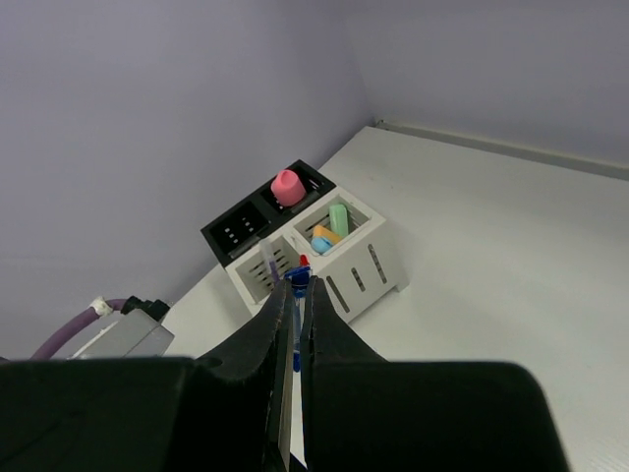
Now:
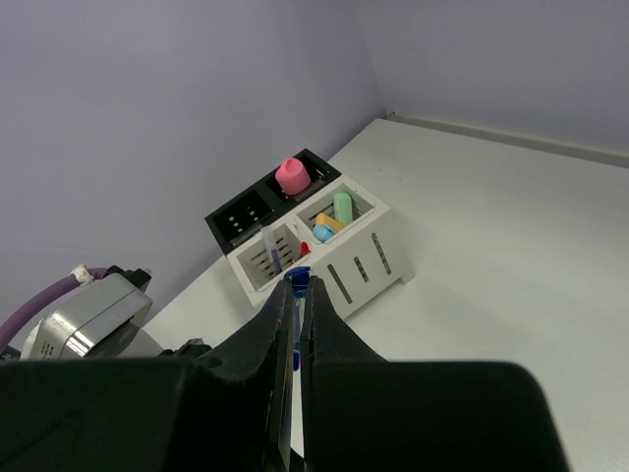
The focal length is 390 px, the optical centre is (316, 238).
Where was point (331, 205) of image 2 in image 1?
[327, 216]
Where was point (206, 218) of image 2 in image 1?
[203, 230]
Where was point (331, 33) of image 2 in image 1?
[321, 44]
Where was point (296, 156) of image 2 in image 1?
[290, 168]
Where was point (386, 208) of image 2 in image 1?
[382, 220]
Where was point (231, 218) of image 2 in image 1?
[227, 230]
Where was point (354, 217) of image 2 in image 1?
[350, 229]
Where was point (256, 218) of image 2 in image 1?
[251, 229]
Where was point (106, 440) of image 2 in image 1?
on the gripper
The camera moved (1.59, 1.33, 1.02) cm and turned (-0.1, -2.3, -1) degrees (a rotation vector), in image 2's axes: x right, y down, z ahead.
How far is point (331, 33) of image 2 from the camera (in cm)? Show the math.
Match in image 1: (321, 44)
Lens distortion: small
With the camera's turn undone = (321, 44) rotated by (0.1, 2.3, 1) degrees = (340, 43)
Disparity in y = 43 - 33 = 10 px
Pixels from centre = 43 - 238 = -195 px
Depth = (focal length × move down - pixels from centre × move ahead) / disparity = (390 × 1.33 - (-195) × 1.02) / 10 = (518.7 - (-198.9)) / 10 = 717.6 / 10 = 71.8 cm
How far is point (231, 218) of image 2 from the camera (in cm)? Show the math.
Match in image 1: (227, 230)
Lens distortion: small
With the camera's turn undone = (227, 230) rotated by (0.1, 2.3, 1) degrees = (243, 228)
Disparity in x = 243 - 231 = 12 px
Pixels from centre = 243 - 316 = -73 px
Depth = (focal length × move right - pixels from centre × move ahead) / disparity = (390 × 1.59 - (-73) × 1.02) / 12 = (620.1 - (-74.46)) / 12 = 694.56 / 12 = 57.9 cm
